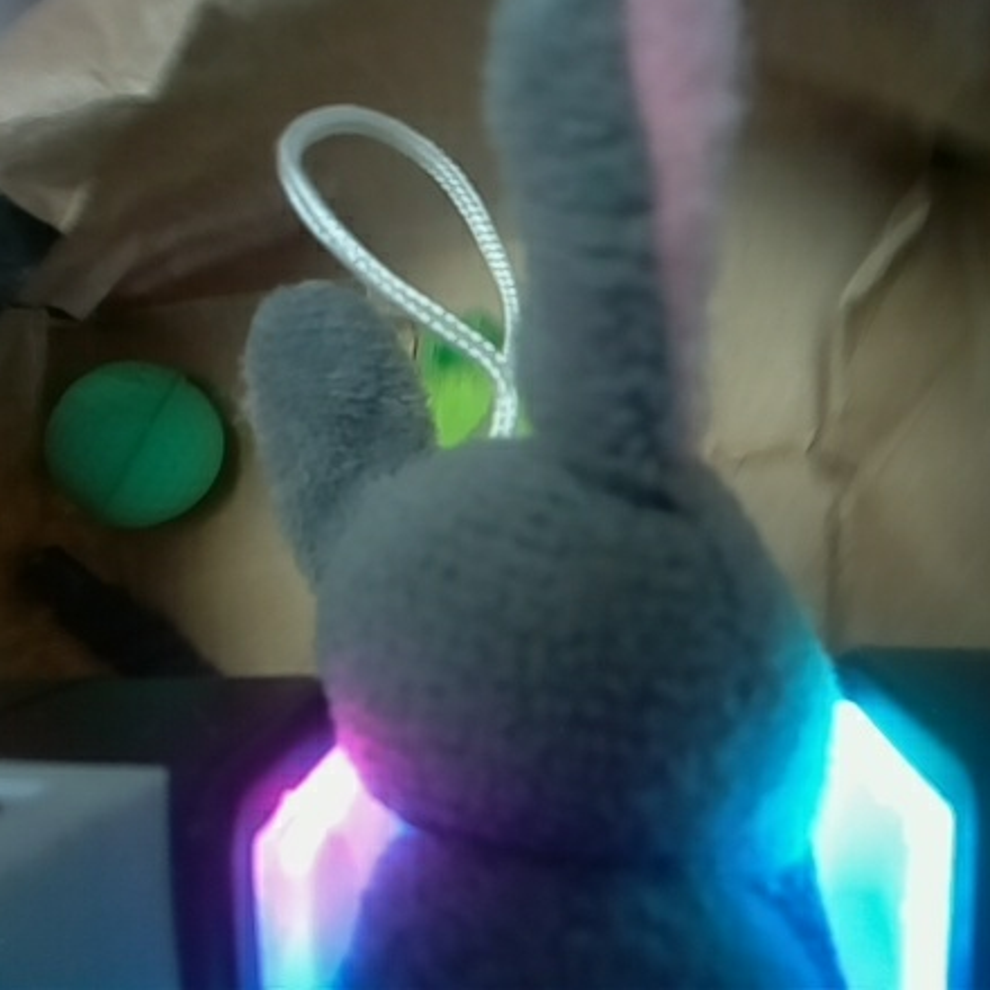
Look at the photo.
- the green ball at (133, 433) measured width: 3.9 centimetres
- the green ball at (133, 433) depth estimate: 16.8 centimetres
